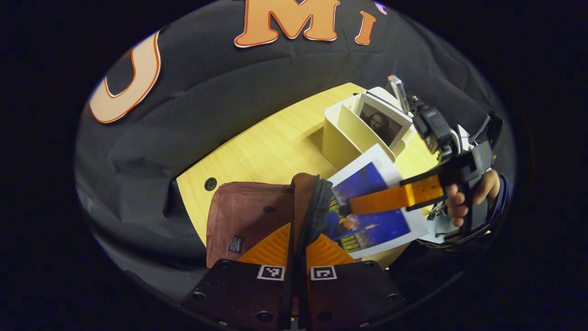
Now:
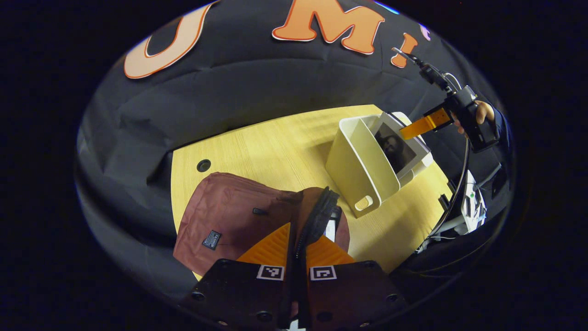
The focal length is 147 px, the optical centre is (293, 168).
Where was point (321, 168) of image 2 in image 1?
[319, 156]
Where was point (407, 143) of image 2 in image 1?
[391, 117]
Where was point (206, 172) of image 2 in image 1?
[215, 188]
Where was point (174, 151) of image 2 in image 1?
[177, 179]
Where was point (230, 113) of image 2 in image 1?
[218, 128]
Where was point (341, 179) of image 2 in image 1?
[339, 163]
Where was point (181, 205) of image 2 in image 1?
[203, 224]
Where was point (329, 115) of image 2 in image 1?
[311, 104]
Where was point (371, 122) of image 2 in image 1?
[353, 104]
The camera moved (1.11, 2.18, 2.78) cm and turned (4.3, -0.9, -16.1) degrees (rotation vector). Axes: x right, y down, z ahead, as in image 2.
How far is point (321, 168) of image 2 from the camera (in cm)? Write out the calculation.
Match in image 1: (319, 156)
Lens distortion: small
Without the rotation = (319, 156) rotated by (-4.3, 0.9, 16.1) degrees = (322, 175)
Parallax in y = 175 - 168 = 7 px, too small to triangulate
Depth ≈ 46.8 cm
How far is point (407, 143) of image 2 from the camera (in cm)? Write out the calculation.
Match in image 1: (391, 117)
Lens distortion: too large to triangulate
Depth ≈ 27.8 cm
